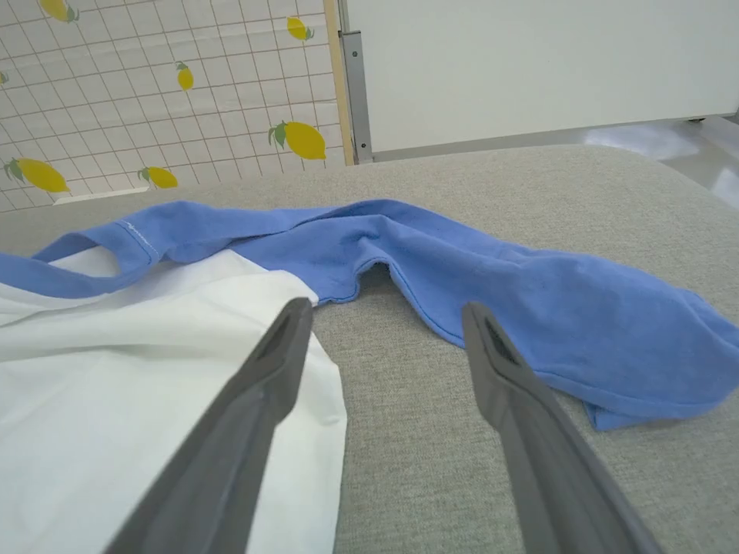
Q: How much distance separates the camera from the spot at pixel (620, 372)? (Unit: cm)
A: about 15.7 centimeters
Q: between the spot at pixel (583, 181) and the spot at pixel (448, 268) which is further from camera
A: the spot at pixel (583, 181)
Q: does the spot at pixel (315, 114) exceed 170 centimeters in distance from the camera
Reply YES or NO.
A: NO
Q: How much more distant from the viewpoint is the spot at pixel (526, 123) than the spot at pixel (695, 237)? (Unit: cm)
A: about 77.4 centimeters
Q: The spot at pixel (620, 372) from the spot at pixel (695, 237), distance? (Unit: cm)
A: about 17.6 centimeters
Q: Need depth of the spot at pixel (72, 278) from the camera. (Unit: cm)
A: about 21.2 centimeters
